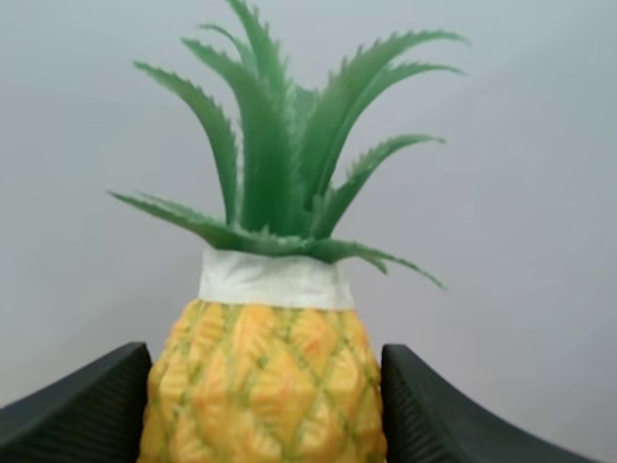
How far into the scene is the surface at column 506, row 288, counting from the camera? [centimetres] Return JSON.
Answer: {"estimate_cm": 35.4}
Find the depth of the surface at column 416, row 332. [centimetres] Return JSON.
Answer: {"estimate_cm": 38.2}
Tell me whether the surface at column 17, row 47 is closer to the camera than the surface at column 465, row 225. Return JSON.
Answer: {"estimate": true}
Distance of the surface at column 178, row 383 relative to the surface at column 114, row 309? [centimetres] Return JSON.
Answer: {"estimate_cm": 32.8}
